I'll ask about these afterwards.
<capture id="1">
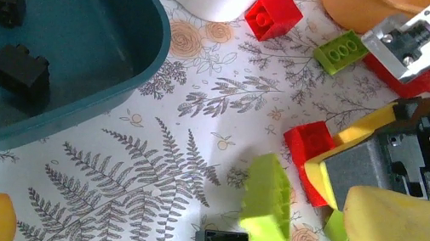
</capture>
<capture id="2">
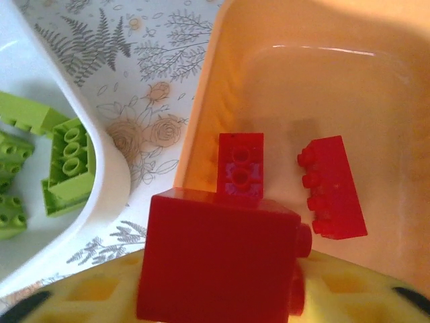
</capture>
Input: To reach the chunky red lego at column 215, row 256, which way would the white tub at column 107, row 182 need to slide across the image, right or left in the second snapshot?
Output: right
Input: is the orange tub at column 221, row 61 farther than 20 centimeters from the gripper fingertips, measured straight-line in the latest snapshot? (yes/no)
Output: no
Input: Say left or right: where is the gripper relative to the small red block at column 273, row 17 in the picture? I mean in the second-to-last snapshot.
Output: left
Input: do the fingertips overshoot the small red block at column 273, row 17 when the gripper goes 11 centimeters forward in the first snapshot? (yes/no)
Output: no
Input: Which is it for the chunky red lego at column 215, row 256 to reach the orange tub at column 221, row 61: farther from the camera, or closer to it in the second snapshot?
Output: farther
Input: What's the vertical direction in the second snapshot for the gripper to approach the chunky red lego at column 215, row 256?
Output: up
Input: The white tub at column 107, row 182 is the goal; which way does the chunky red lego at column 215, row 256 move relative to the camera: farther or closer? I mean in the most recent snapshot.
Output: farther
